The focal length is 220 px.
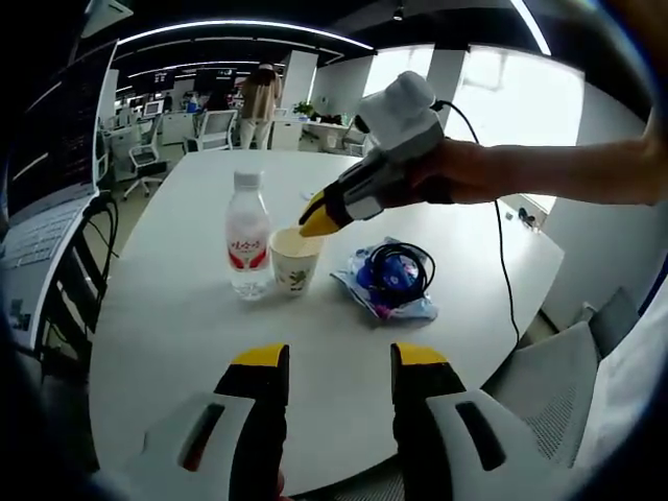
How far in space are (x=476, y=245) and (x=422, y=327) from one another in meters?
0.443

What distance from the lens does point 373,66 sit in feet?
11.364

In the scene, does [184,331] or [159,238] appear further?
[159,238]

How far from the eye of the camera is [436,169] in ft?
0.603

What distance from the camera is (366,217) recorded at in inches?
8.78

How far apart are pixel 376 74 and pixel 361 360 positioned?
4972 millimetres

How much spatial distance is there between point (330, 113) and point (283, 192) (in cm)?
565.7

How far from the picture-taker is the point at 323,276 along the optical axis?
35.6 centimetres

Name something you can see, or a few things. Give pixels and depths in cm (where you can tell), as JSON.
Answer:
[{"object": "coiled black cable", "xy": [401, 261]}, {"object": "blue packet", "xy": [388, 279], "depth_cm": 35.5}, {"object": "water bottle", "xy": [247, 237]}]

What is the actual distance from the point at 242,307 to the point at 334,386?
0.515 ft

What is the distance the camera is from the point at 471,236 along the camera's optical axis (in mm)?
656

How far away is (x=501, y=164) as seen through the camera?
16.1cm

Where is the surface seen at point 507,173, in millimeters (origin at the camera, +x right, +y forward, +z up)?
(164, 161, 74)

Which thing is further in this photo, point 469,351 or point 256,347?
point 469,351

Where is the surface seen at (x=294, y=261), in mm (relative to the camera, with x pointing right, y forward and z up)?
(-55, 261, -15)

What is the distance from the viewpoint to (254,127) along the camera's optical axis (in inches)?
89.00

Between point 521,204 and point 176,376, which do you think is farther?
point 521,204

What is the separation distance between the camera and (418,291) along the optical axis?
13.01 inches
